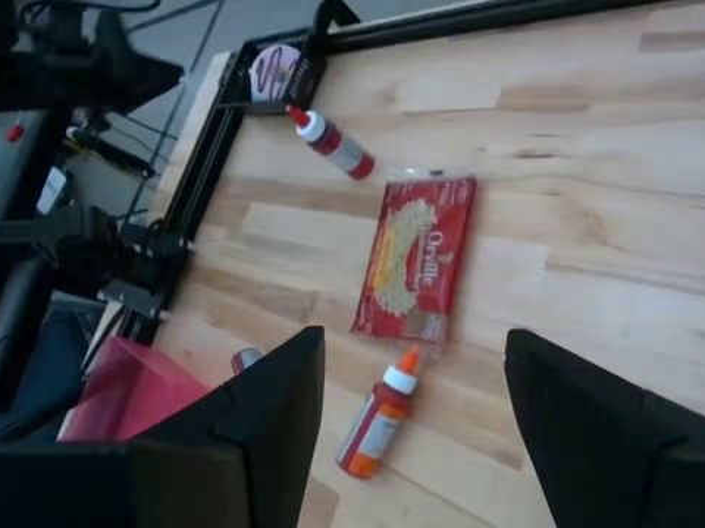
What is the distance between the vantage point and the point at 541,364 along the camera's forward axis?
0.277 feet

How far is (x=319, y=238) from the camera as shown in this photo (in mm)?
561

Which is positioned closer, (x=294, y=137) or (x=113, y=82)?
(x=113, y=82)

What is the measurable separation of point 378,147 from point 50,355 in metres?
1.466

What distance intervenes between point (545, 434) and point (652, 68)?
16.19 inches

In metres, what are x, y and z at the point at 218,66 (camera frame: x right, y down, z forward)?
(-0.238, -0.351, 0.858)

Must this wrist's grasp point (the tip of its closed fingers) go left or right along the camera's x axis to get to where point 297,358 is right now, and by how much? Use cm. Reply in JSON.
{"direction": "left", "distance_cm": 2.5}

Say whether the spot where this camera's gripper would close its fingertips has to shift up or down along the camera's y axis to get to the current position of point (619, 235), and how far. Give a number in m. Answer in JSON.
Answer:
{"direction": "up", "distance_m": 0.041}

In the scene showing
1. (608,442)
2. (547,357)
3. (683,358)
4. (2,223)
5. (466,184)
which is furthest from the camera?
(2,223)

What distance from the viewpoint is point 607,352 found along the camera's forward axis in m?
0.334

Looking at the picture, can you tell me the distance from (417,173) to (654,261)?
24.1cm

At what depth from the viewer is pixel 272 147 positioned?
682 mm

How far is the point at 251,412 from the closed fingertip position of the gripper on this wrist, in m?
0.050

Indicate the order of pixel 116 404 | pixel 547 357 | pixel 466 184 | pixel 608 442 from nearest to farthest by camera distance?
pixel 608 442 < pixel 547 357 < pixel 466 184 < pixel 116 404

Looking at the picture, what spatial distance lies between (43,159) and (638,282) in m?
1.074

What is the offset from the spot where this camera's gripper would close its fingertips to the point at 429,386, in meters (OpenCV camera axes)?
(0.052, 0.088, 0.304)

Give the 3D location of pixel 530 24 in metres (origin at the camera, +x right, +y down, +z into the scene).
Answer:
(0.180, -0.241, 0.471)

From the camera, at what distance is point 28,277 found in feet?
3.092

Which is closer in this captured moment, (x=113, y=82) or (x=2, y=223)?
(x=113, y=82)

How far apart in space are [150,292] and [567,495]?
2.345 feet

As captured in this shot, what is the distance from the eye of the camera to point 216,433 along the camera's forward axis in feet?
0.205

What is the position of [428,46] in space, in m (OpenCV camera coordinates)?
(0.089, -0.254, 0.553)

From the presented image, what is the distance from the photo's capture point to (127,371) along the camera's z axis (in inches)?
26.47

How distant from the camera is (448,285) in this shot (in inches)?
16.25

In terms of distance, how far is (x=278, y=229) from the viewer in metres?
0.613

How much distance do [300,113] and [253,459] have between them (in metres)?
0.449
